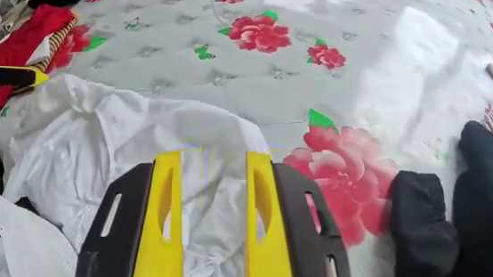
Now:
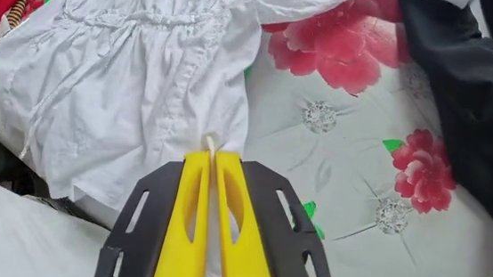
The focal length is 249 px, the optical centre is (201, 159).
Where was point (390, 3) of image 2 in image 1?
[388, 181]
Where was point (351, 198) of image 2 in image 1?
out of view
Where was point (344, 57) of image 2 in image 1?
[342, 218]
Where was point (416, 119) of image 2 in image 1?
[378, 275]
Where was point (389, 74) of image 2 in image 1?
[369, 239]
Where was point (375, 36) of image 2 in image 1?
[369, 208]
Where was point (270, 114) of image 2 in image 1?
hidden
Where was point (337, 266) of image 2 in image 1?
out of view
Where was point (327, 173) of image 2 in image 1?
out of view
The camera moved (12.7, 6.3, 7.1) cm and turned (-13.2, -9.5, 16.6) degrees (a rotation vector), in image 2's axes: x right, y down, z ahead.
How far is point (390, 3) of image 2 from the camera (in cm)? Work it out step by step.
Same point in image 1: (388, 181)
Lens distortion: too large to triangulate
Estimated depth ≈ 23.6 cm
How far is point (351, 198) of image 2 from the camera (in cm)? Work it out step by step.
Same point in image 1: out of view, so can't triangulate
Estimated depth ≈ 23.5 cm
